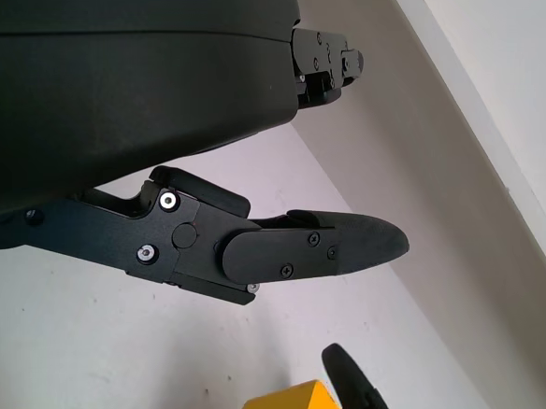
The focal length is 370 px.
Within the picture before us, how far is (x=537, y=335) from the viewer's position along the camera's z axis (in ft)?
2.176

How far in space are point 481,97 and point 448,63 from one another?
3.02 inches

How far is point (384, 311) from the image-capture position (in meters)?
0.509

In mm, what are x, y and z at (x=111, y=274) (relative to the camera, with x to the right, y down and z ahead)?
(-100, 43, 226)

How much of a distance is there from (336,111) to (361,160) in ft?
0.302

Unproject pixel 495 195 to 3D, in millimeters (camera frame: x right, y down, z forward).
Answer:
(364, -15, 601)

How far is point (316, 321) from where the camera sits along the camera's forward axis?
374mm

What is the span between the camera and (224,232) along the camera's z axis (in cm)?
9.0

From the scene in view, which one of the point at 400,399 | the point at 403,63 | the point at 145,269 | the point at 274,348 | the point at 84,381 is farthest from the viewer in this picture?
the point at 403,63

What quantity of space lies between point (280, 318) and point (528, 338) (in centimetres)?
58.1

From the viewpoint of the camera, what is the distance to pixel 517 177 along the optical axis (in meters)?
0.565

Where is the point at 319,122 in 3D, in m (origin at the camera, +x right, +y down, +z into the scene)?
(0.076, -0.134, 0.603)

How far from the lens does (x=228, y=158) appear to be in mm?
395

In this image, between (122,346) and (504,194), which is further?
(504,194)

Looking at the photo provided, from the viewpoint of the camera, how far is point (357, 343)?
0.416 meters

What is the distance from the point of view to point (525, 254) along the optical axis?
0.622 m

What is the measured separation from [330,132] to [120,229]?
1.835ft

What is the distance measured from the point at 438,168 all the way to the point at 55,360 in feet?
1.939

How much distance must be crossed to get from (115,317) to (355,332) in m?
0.291

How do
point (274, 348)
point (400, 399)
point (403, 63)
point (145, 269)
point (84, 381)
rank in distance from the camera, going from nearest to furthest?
1. point (145, 269)
2. point (84, 381)
3. point (274, 348)
4. point (400, 399)
5. point (403, 63)

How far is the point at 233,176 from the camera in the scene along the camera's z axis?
0.387 m

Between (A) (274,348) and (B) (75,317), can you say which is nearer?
(B) (75,317)

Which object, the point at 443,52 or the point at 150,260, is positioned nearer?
the point at 150,260
